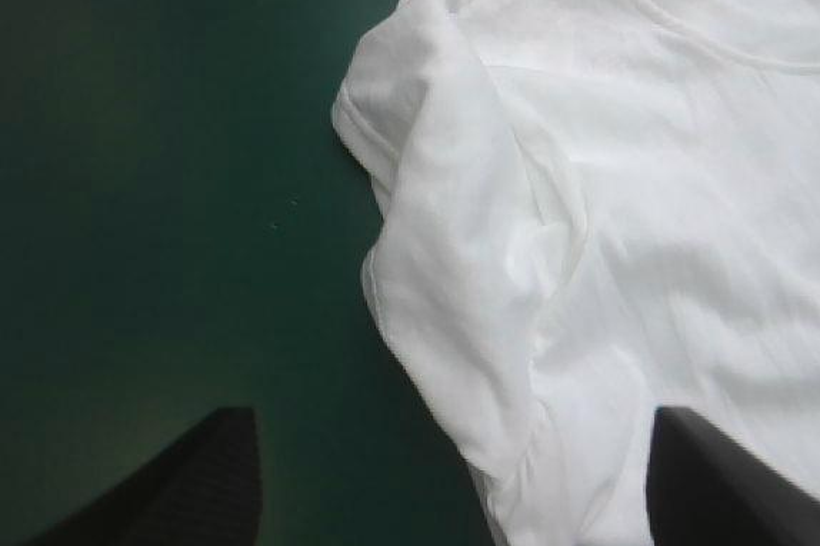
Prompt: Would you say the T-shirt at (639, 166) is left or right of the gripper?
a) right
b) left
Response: a

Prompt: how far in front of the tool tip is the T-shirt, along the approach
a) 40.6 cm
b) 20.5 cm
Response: b

